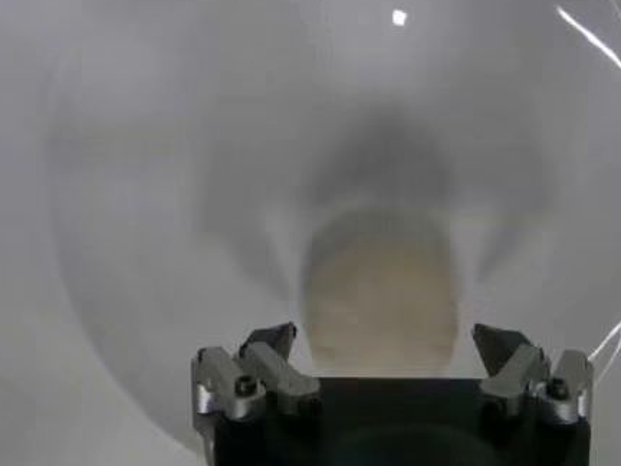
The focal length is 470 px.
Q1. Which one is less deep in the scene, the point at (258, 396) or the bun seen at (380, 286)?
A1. point at (258, 396)

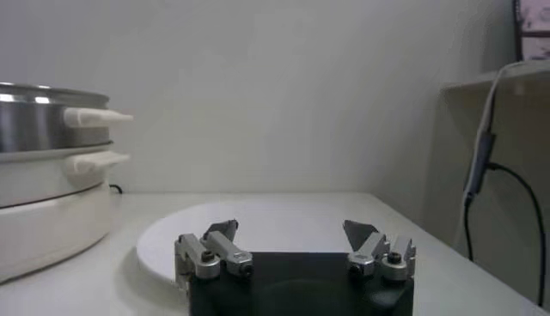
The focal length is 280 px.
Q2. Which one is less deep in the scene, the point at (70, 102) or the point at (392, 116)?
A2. point at (70, 102)

